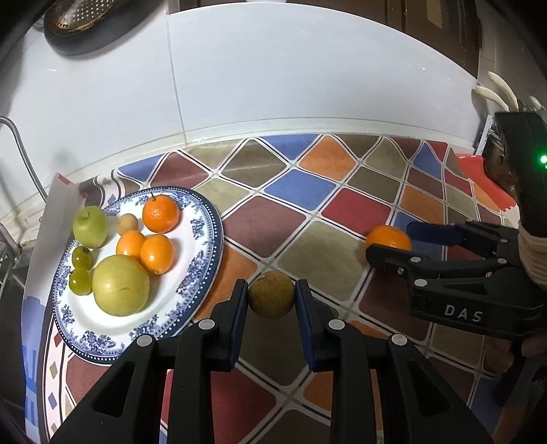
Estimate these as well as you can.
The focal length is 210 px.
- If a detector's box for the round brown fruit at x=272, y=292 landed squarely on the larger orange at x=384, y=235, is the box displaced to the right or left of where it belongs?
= right
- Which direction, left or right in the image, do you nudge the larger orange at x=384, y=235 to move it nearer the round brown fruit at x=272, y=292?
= left
